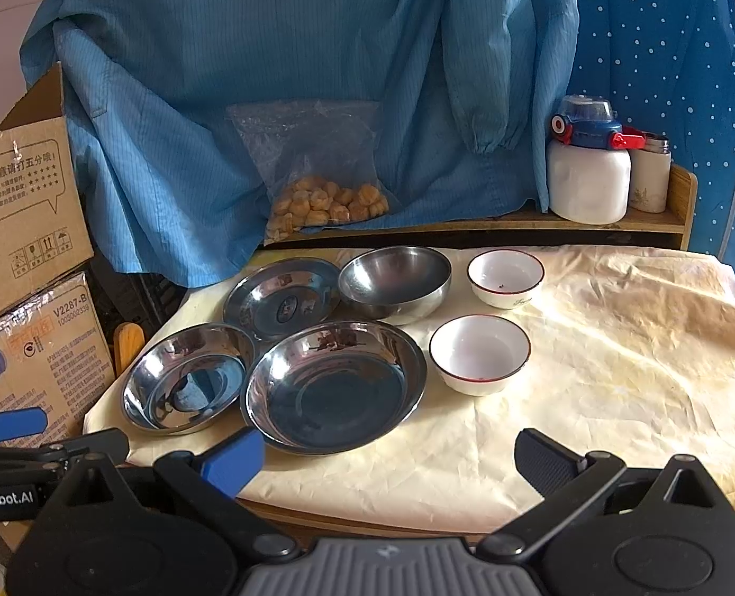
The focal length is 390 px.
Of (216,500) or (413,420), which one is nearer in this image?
(216,500)

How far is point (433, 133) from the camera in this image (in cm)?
50.3

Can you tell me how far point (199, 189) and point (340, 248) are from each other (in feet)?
0.73

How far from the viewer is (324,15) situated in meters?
0.38

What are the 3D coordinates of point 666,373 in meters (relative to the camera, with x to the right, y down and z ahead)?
(0.260, 0.060, 0.262)

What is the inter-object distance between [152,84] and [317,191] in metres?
0.29

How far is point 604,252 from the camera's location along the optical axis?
40.8cm

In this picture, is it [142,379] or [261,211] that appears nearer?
[142,379]

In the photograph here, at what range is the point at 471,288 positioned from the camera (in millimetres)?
421

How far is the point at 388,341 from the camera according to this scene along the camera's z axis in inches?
13.77

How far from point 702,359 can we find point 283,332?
442 millimetres

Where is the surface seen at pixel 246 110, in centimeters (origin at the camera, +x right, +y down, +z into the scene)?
(-17.7, -27.4, 50.3)

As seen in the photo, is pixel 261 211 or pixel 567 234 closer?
pixel 567 234

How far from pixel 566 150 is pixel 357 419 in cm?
35.8

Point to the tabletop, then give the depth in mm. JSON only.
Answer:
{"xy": [623, 392], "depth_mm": 260}

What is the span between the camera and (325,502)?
0.24 meters

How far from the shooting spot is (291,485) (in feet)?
0.84

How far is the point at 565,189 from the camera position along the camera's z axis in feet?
1.31
